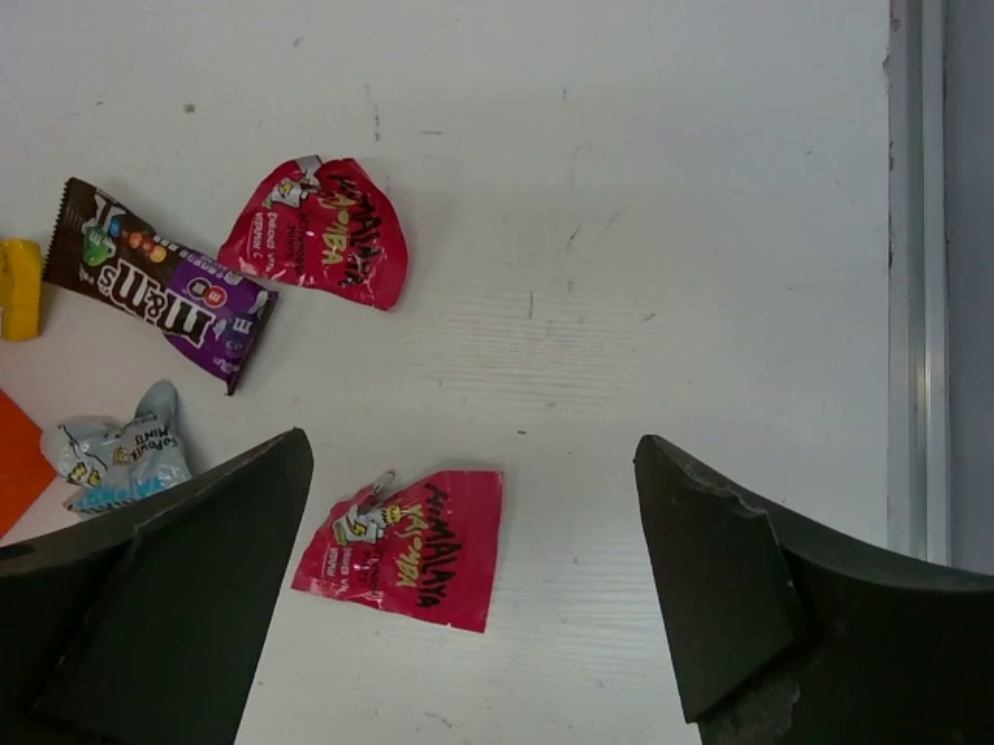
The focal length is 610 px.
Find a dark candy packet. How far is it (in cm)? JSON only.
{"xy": [109, 256], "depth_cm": 32.6}
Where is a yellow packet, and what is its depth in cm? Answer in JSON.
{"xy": [19, 255], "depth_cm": 32.3}
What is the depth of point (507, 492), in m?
0.328
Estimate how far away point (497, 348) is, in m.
0.331
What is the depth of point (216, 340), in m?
0.325
